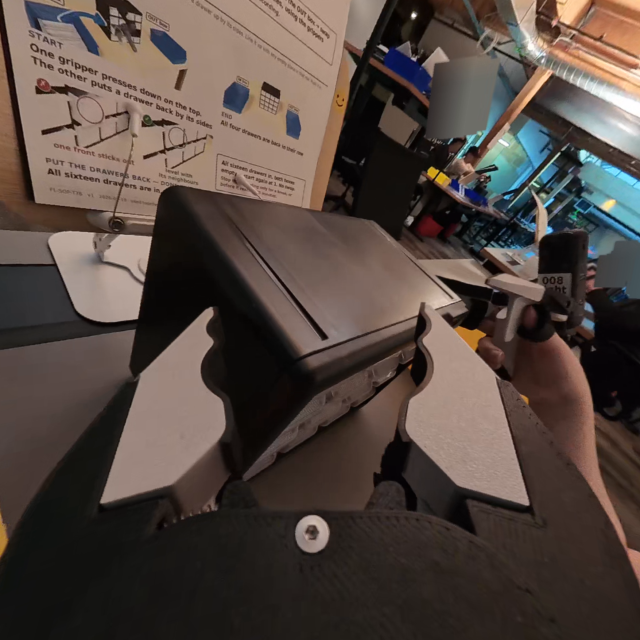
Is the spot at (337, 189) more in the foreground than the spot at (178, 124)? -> Nope
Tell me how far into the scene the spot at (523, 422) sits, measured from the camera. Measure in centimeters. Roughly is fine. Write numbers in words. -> Seven centimetres
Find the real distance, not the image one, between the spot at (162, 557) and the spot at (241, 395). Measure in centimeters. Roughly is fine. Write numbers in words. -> Twelve centimetres
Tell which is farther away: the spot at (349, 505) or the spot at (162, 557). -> The spot at (349, 505)
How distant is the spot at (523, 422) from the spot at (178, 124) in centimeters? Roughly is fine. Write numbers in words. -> Thirty-three centimetres
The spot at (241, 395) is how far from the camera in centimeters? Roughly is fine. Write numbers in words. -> Seventeen centimetres
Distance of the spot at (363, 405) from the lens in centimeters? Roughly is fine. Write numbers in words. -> Forty-three centimetres
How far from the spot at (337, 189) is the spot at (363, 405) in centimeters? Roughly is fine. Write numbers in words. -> Three hundred seventy-nine centimetres
